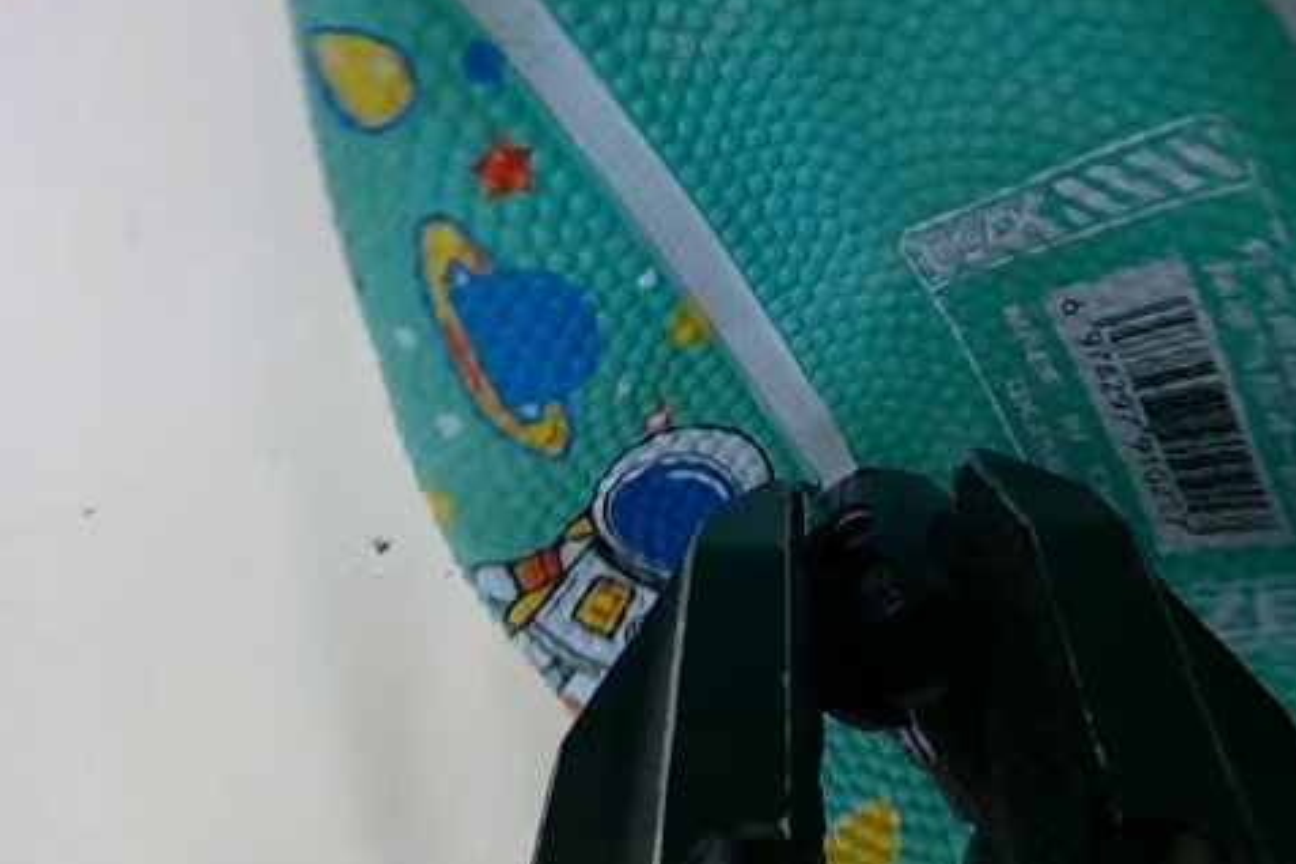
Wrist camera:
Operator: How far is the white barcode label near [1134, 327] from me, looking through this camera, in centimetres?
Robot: 8.7
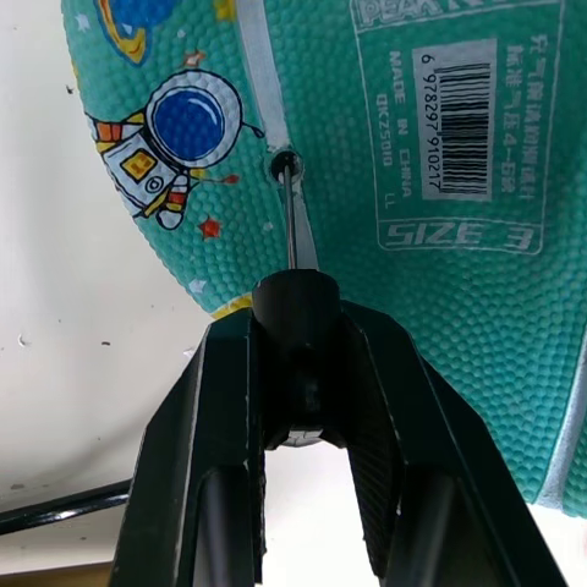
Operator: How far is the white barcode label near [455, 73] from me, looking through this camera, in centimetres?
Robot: 8.8
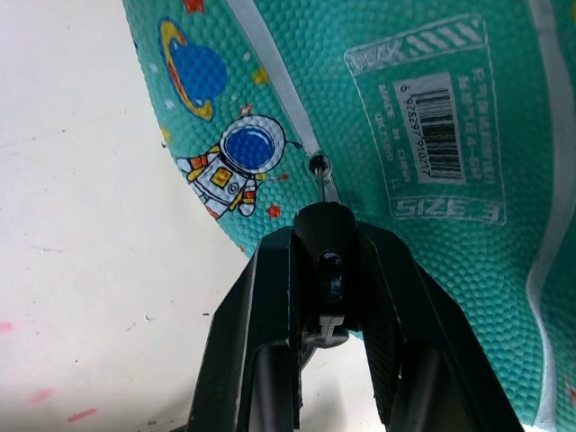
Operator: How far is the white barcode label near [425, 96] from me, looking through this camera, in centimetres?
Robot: 8.2
